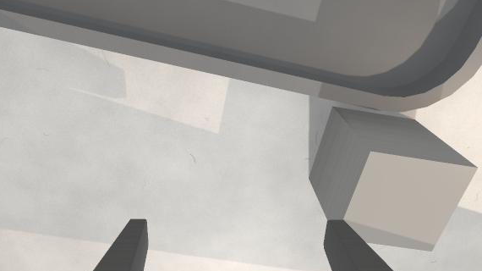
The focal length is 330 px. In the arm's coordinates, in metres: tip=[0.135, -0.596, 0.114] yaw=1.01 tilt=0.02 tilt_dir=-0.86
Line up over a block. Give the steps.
Block: at (388, 178)
Going straight down, the gripper lands at: (228, 138)
Offset right in the picture ≈ 0.065 m
Offset up in the picture ≈ 0.006 m (measured parallel to the ground, though from here the point appears below the landing spot)
Picture right, in the arm's axes = (cos(yaw), sin(yaw)) = (cos(1.01), sin(1.01)) = (0.532, 0.847)
Picture up, in the arm's axes = (-sin(yaw), cos(yaw)) = (-0.847, 0.532)
Move = offset right × picture right + offset up × picture up = 0.065 × (0.532, 0.847) + 0.006 × (-0.847, 0.532) = (0.029, 0.058) m
Goal = tip + move = (0.135, -0.596) + (0.029, 0.058) = (0.164, -0.538) m
Distance to move = √(0.029² + 0.058²) = 0.065 m
Lined up before moving (within 0.02 m)? 0.065 ≥ 0.02, so no
